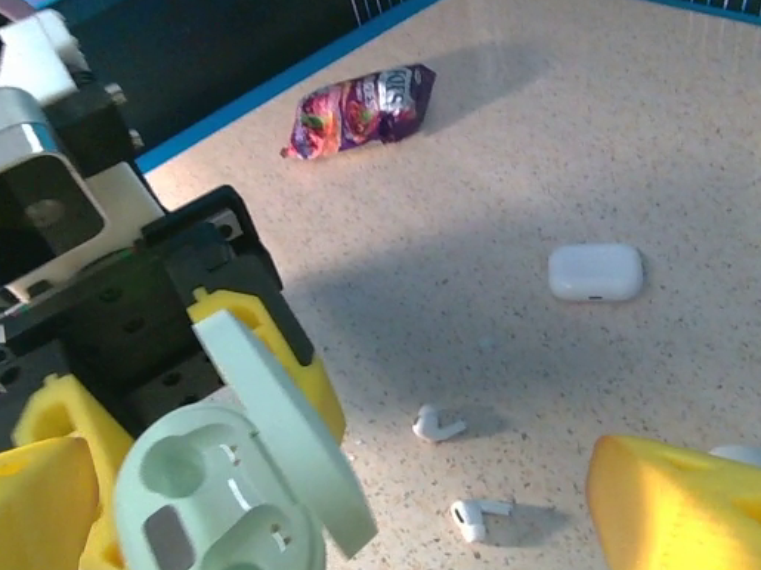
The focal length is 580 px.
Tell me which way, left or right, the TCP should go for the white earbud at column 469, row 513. Right.
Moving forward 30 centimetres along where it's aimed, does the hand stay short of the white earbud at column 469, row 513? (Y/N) N.
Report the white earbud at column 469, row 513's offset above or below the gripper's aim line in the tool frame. Down: 19.5 centimetres.
